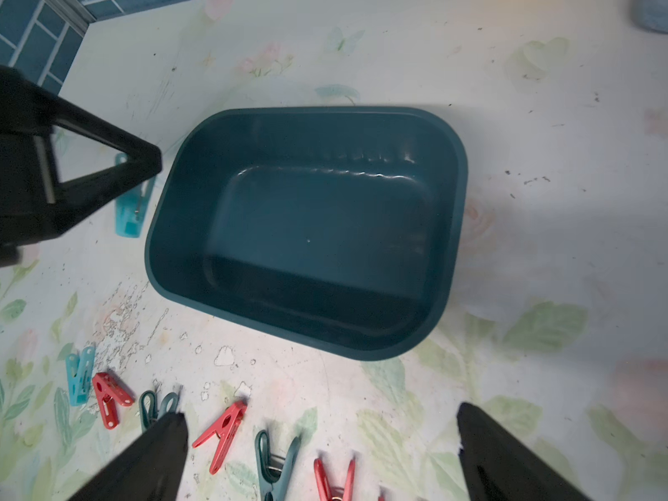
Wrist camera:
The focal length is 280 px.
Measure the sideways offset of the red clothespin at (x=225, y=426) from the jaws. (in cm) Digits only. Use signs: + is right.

-7.7

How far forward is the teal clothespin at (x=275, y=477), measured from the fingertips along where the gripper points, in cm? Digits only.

6.6

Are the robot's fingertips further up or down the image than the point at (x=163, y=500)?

up

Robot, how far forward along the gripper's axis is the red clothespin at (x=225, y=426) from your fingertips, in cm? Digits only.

9.2

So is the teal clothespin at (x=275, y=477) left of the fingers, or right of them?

left

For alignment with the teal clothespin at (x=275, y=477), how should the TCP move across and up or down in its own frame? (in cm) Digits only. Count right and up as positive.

-3.2, -15.8

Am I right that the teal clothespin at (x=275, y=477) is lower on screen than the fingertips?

yes

